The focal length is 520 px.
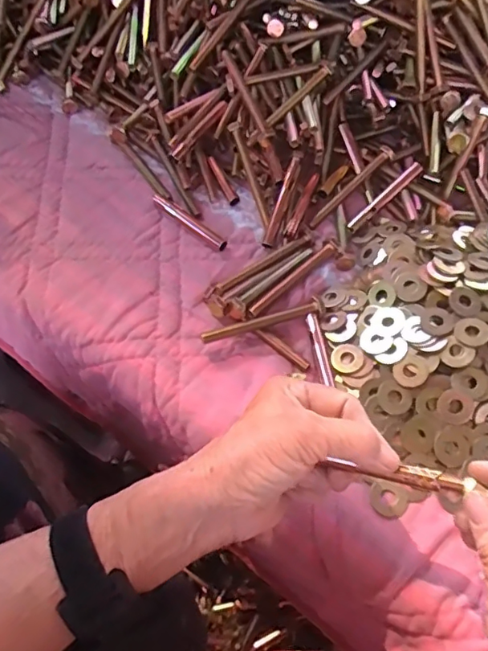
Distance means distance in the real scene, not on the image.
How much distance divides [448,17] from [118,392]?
1.493 ft

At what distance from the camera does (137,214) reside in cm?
48.0

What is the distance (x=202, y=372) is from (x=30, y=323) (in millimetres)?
157

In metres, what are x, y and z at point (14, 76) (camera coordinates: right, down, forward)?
(-0.250, -0.271, 0.568)

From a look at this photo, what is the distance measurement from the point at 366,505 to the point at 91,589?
179 mm

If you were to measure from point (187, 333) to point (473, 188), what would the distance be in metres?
0.284

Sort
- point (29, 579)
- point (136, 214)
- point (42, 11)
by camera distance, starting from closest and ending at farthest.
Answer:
point (29, 579) → point (136, 214) → point (42, 11)

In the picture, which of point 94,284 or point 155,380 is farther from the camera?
point 94,284

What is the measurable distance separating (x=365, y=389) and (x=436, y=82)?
30.3cm

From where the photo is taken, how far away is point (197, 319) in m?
0.422

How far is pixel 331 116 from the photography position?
1.690ft

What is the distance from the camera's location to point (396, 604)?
1.081 feet

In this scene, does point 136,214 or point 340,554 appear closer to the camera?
point 340,554

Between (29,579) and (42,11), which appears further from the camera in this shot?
(42,11)

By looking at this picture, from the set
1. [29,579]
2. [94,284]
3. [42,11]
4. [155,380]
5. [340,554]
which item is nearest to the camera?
[29,579]

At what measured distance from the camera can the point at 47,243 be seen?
1.496ft

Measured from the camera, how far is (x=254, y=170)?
49.9 cm

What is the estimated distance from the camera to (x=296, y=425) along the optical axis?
0.866 ft

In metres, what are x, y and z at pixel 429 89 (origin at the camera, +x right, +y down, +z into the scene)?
(0.173, -0.220, 0.487)

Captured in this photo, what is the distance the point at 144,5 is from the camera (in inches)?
21.62

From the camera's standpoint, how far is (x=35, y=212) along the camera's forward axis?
473 millimetres

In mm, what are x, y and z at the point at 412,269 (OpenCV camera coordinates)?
(136, -45, 420)

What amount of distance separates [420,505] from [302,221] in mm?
254
